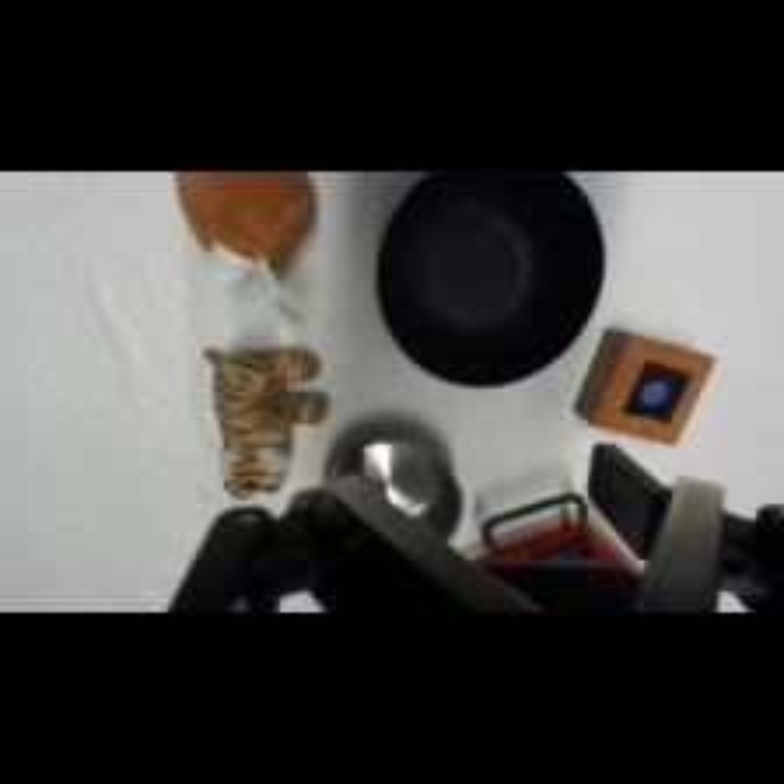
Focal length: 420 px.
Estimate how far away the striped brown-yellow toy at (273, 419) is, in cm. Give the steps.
True size: about 9.4 cm
Edges: (220, 426), (327, 412)
Size in the image = sqrt((327 - 220)^2 + (426 - 412)^2) = 108 px
Depth = focal length * true size / size in the image = 420 * 9.4 / 108 = 36.6 cm
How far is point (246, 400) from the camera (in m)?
0.342
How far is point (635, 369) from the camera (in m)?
0.386
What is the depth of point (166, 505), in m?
0.433
